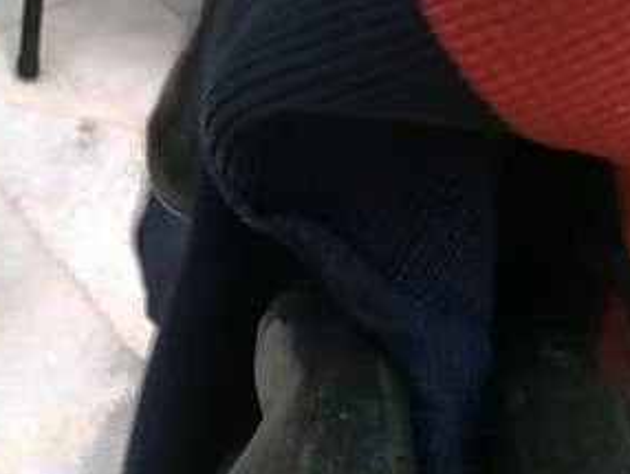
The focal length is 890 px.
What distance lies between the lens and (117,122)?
0.97m

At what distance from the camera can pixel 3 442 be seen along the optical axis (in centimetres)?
76.5

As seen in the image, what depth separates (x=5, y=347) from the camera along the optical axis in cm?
81.1

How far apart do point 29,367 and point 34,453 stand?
0.268ft

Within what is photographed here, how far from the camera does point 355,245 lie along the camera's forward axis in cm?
7.8

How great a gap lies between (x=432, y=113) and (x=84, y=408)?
0.78 meters

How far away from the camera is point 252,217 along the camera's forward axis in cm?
8.0

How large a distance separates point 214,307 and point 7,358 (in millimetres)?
766

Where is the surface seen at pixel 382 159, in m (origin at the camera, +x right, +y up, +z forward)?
(0.006, 0.006, 0.075)

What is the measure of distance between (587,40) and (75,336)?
81.7cm

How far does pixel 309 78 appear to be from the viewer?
0.07 metres

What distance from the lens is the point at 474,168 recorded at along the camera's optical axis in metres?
0.07

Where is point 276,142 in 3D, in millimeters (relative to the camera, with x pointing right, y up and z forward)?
(-3, 8, 75)

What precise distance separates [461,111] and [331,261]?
20 mm

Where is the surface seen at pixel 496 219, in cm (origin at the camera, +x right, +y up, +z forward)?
(1.6, 0.1, 7.8)

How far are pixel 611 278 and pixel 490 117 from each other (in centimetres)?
2.6

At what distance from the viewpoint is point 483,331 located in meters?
0.08

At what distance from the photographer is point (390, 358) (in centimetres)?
7.4
